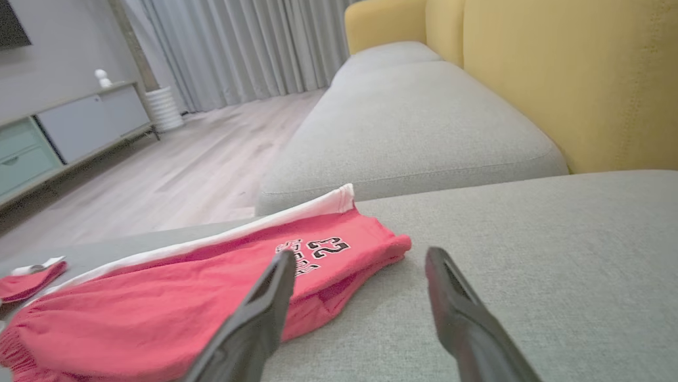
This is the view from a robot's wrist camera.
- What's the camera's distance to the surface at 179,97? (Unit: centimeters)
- 384 cm
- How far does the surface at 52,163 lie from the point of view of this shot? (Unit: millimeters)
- 2016 mm
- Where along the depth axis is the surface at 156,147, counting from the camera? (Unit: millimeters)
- 2756 mm
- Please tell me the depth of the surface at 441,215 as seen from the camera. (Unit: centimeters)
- 33 cm
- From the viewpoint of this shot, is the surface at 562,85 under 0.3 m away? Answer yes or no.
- no
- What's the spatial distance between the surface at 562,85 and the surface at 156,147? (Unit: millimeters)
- 2886 mm
